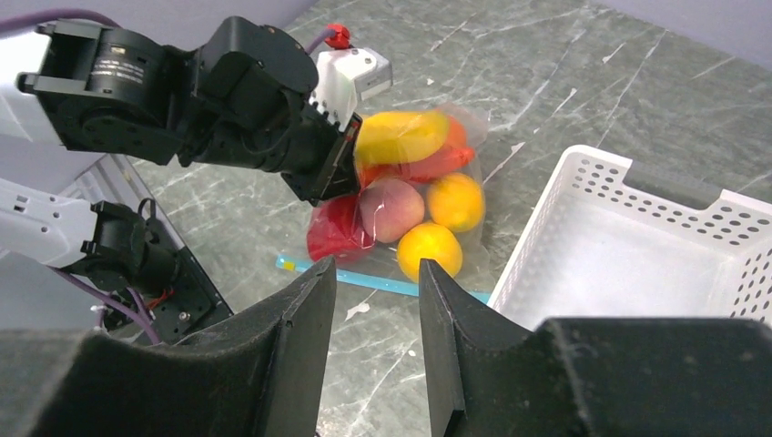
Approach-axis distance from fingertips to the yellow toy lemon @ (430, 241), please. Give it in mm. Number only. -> 173
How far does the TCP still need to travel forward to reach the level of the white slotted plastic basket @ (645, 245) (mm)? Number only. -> 179
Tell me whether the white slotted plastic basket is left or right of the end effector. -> right
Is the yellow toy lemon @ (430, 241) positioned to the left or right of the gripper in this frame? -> right
